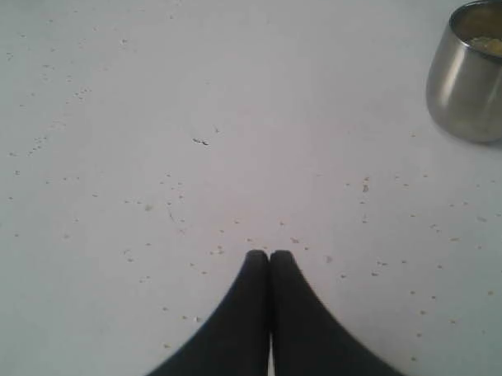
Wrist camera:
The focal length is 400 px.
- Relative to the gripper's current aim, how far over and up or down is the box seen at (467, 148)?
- The camera can't see the box from here.
